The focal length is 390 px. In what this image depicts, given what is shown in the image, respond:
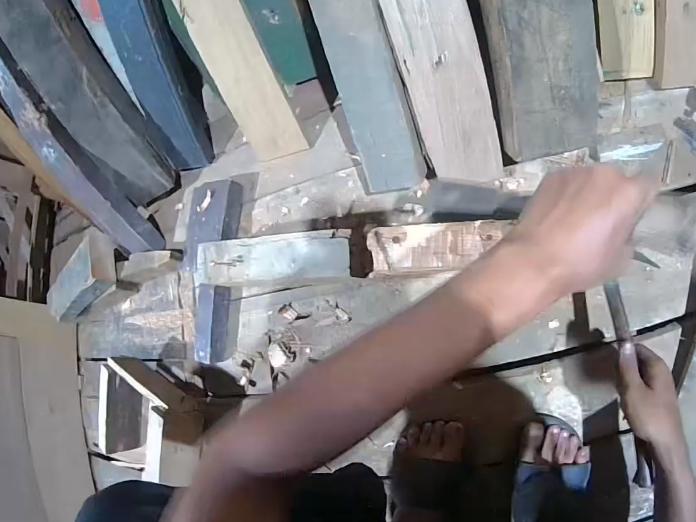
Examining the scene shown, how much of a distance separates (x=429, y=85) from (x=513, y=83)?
108mm

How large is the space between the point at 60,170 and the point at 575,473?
1034 millimetres

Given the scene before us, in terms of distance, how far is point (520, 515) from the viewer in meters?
0.374

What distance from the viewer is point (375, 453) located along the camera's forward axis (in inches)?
22.22

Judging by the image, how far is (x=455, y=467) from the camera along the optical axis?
465 millimetres

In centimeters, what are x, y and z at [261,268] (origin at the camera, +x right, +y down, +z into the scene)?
(-13.0, 1.2, 57.1)

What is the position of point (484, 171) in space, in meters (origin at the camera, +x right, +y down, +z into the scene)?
(0.191, -0.125, 0.508)

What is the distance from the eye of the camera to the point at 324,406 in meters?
0.234

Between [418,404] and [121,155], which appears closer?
[418,404]

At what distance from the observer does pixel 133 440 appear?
2.346 ft

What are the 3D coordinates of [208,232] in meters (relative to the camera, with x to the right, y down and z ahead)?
(-0.265, -0.051, 0.695)

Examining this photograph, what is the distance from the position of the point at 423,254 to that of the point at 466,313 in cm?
25.0

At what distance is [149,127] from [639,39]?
2.901ft

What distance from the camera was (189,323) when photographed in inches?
29.78

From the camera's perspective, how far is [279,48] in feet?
2.113

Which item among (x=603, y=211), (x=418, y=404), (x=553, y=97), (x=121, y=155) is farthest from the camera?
(x=121, y=155)

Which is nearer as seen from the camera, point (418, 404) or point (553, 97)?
point (553, 97)

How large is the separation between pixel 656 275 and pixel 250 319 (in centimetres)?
68.2

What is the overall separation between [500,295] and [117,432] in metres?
0.818

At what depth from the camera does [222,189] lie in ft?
2.249

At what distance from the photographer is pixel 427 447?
0.499 meters

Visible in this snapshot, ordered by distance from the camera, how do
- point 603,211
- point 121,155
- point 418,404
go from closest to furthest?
point 603,211 < point 418,404 < point 121,155
